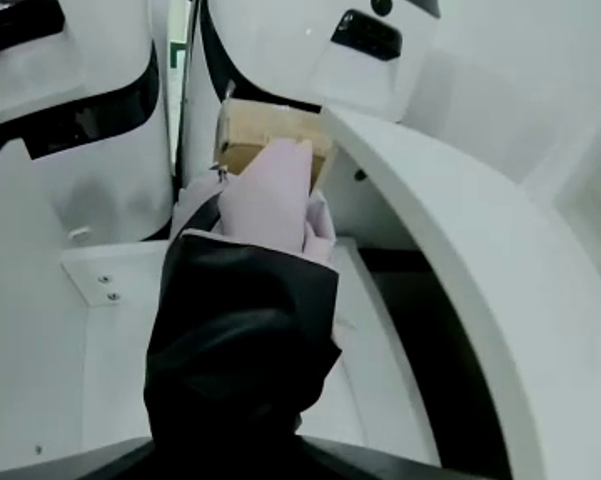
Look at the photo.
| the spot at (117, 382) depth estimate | 6.7 in. |
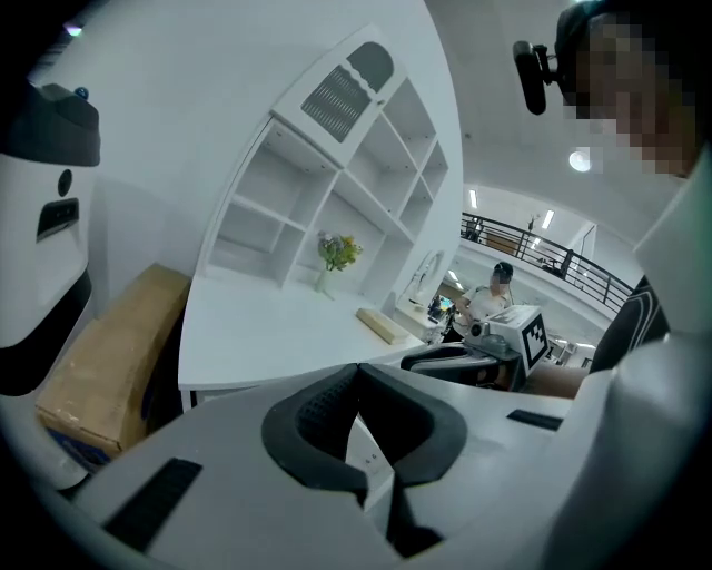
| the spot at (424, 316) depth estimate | 82.0 in. |
